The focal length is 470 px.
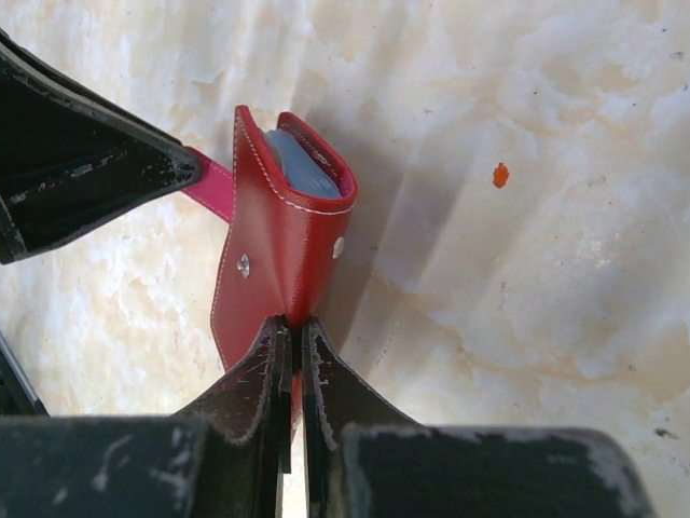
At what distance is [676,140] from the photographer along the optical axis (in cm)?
12.0

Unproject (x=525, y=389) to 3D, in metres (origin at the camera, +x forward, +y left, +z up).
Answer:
(0.144, -0.054, -0.039)

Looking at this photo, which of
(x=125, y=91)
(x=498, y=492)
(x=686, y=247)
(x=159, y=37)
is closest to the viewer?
(x=498, y=492)

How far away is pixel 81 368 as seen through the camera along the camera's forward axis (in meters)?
0.343

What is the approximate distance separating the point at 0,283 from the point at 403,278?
0.480 meters

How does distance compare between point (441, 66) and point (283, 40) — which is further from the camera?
point (283, 40)

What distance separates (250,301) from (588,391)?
10.7 centimetres

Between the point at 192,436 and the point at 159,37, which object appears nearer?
the point at 192,436

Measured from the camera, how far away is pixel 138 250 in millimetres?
280

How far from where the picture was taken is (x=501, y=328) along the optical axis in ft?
0.483

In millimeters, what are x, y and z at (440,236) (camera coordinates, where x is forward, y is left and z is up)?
(158, -31, 7)

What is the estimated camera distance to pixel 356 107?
0.176 meters

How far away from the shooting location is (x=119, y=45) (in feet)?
0.933

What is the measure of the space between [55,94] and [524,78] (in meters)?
0.149

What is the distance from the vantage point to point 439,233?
0.158m

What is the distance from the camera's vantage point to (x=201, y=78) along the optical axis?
0.234 metres

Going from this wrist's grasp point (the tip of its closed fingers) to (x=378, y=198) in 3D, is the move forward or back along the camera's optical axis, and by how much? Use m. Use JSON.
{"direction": "forward", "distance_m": 0.024}

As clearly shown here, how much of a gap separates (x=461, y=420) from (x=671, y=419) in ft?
0.186

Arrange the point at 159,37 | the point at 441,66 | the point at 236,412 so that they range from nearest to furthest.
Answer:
1. the point at 236,412
2. the point at 441,66
3. the point at 159,37

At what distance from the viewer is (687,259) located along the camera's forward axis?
0.119 metres

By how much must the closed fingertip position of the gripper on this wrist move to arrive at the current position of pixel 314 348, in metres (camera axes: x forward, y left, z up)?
(-0.037, -0.008, 0.000)

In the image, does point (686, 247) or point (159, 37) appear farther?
point (159, 37)

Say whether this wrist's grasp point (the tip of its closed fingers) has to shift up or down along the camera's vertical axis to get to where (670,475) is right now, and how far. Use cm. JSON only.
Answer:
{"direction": "down", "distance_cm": 3.3}

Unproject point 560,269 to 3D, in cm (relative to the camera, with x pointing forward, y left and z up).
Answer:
(13.7, -6.1, -0.3)

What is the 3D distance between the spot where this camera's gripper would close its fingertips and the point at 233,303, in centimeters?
4.3

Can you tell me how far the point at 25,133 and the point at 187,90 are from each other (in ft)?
0.353
